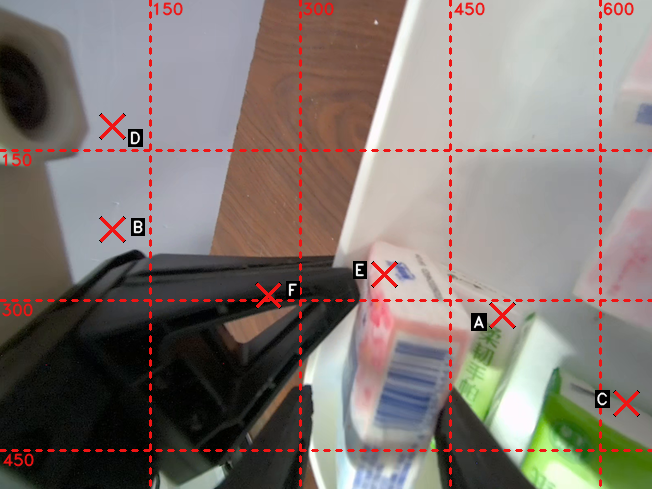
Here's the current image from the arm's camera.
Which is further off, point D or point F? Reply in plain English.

Comparing point D with point F, the object at greater depth is point D.

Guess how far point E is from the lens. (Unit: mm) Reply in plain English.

Looking through the camera, point E is about 88 mm away.

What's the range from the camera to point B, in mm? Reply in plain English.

The range from the camera to point B is 380 mm.

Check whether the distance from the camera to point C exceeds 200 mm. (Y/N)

N

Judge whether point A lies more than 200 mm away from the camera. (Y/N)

N

